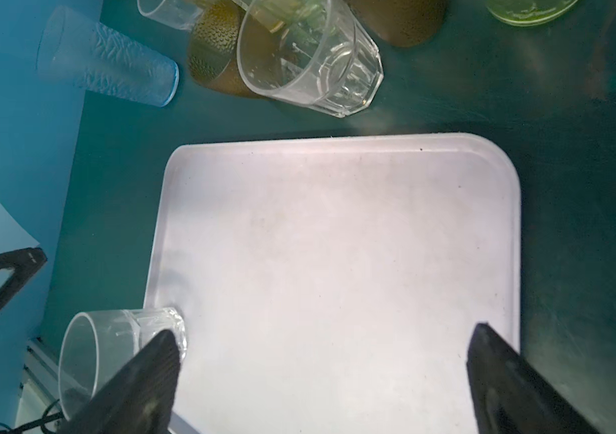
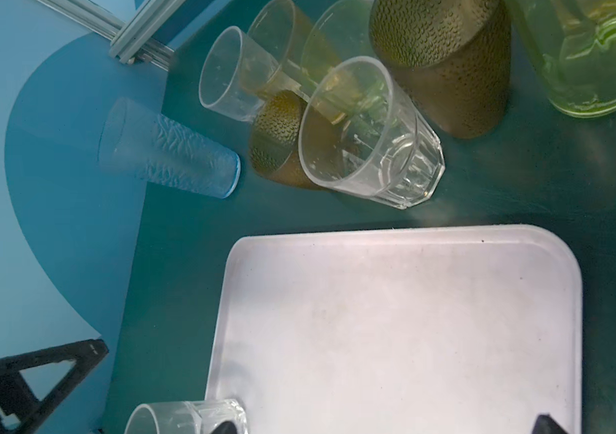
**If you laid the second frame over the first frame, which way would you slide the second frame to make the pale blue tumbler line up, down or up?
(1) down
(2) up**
2

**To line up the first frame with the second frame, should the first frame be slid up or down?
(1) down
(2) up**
1

